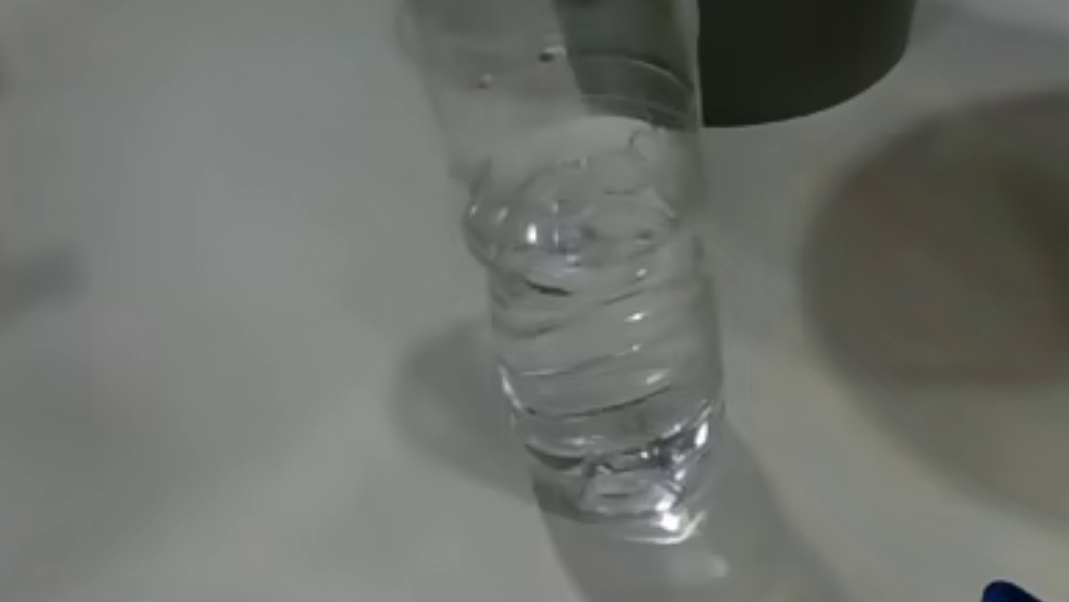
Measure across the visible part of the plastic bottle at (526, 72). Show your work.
Real span ≈ 5.9 cm
Endpoints: (424, 80), (693, 60)
Apparent span = √((693 − 424)² + (80 − 60)²) = 270 px
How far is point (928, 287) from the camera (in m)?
0.36
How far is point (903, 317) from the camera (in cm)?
35.6
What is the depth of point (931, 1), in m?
0.51
